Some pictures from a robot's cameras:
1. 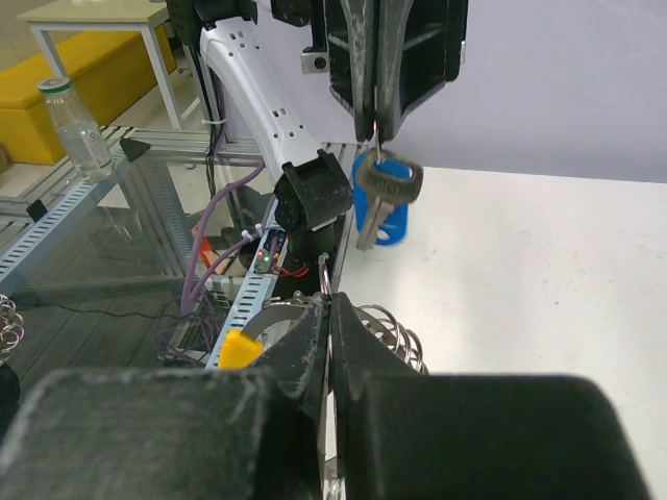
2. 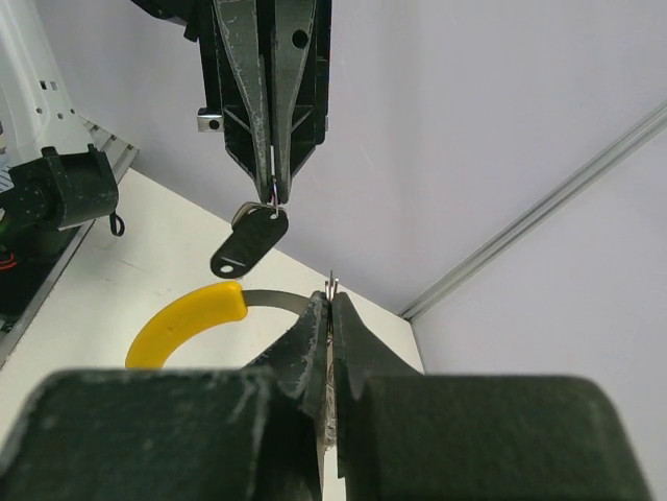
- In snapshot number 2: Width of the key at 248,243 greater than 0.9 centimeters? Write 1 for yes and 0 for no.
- 1
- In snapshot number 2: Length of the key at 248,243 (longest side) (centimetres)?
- 4.5 centimeters
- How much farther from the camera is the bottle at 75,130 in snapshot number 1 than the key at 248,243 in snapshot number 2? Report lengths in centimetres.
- 47.2 centimeters
